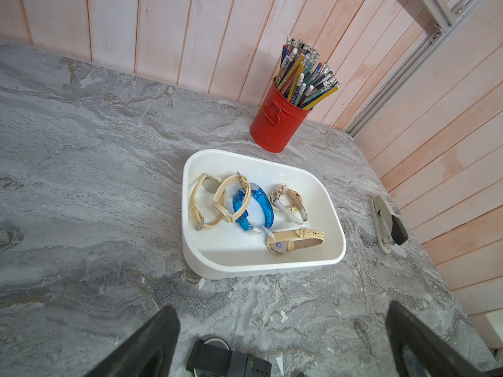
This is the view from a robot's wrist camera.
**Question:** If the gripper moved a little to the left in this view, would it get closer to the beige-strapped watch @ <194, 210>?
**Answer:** Yes

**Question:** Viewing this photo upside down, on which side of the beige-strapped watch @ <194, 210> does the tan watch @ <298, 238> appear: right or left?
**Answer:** Left

